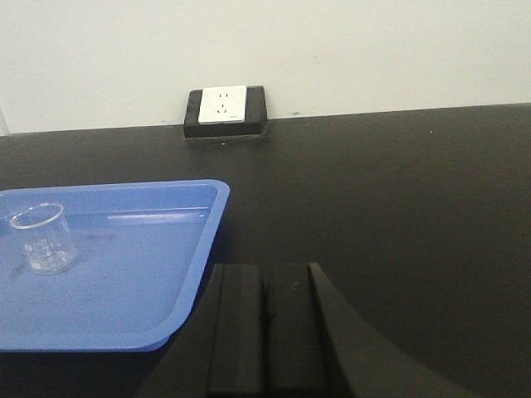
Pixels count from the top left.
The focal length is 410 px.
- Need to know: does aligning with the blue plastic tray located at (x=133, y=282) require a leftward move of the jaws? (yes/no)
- yes
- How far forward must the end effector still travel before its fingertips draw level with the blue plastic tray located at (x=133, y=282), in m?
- 0.232 metres
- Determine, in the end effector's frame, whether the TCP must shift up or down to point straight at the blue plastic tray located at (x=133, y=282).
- down
